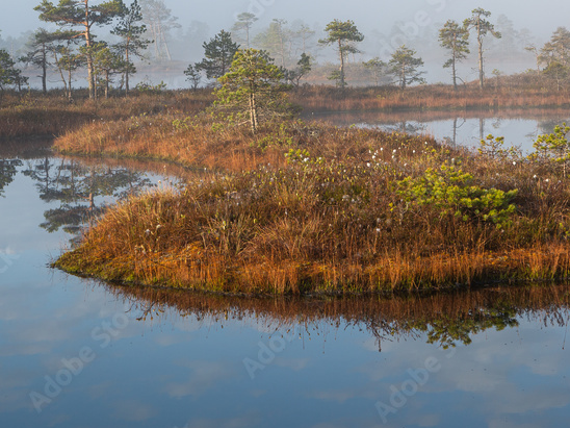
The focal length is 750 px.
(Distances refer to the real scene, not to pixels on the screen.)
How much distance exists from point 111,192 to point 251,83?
8.45 metres

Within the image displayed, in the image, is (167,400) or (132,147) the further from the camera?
(132,147)

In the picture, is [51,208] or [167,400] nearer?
[167,400]

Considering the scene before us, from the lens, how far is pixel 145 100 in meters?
55.7

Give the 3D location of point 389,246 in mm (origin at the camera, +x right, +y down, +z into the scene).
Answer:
(2006, 615, 14348)

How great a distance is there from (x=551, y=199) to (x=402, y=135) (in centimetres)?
1534

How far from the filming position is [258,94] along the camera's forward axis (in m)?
31.4

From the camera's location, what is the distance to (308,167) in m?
18.0

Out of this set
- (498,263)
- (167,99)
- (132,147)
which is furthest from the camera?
(167,99)

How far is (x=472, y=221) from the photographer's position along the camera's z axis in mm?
15072

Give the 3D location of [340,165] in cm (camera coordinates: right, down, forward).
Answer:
(139, -122, 1862)

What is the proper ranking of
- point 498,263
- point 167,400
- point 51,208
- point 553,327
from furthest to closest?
point 51,208 > point 498,263 > point 553,327 > point 167,400

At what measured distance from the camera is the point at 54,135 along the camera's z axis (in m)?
46.7

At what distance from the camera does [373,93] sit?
69.2 metres

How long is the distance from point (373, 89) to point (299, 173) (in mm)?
55794

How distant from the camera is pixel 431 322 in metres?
11.9

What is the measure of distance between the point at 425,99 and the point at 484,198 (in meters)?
52.0

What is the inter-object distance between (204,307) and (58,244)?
6.85 m

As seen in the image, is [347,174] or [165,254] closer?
[165,254]

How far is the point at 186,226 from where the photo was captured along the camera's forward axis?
1574 cm

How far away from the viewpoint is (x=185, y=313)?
12.9m

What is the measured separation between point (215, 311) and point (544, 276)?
6086 mm

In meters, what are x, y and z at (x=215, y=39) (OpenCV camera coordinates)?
(-5.84, -14.89, 64.33)
